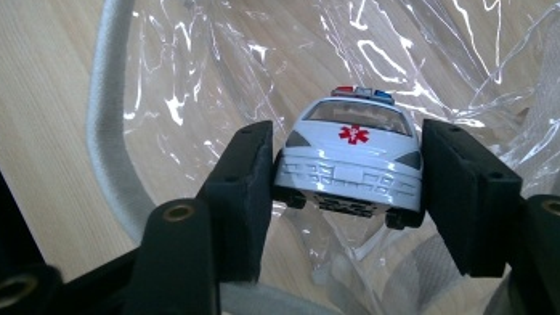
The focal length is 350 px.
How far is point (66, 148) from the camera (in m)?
0.26
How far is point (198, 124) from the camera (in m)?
0.27
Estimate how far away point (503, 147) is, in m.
0.28
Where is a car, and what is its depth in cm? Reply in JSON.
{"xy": [348, 163], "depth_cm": 9.3}
